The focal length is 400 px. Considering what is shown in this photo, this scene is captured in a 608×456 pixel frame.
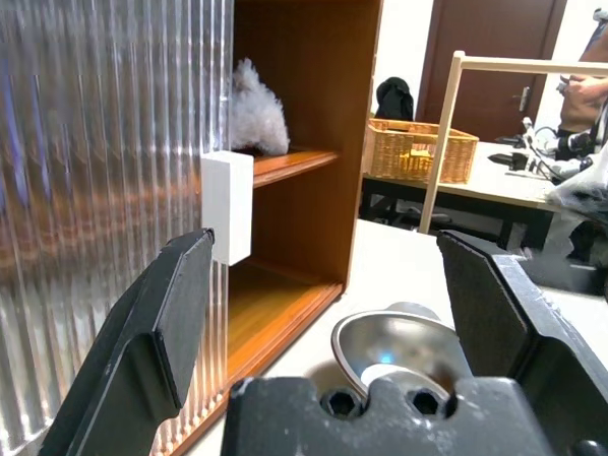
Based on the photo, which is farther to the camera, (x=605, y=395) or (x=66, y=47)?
(x=66, y=47)

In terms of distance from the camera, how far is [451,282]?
0.105 metres

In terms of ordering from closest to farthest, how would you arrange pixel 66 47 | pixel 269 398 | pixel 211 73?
pixel 269 398 → pixel 66 47 → pixel 211 73

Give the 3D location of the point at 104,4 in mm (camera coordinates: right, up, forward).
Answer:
(-73, 82, 143)

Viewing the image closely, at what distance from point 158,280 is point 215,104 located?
14.4 cm

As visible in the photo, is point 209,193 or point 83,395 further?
point 209,193

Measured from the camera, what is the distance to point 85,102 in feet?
0.476

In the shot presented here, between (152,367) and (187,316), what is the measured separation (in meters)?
0.016

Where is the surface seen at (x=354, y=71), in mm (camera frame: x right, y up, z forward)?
(51, 160, 403)

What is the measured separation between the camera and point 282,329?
379mm

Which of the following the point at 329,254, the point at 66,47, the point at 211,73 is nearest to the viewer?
the point at 66,47

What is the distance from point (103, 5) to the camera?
14.2 centimetres

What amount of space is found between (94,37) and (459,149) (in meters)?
1.242

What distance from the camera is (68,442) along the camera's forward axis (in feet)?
0.189

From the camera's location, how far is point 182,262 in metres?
0.087

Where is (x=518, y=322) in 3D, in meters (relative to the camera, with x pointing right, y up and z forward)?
(0.040, -0.018, 0.074)

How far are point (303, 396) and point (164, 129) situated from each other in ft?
0.497

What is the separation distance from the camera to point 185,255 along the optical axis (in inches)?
3.55

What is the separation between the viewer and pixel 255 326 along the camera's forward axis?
0.386 meters

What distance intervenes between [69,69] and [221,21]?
3.32 inches

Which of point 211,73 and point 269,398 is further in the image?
point 211,73

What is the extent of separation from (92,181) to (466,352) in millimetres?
144

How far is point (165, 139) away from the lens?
0.182 m
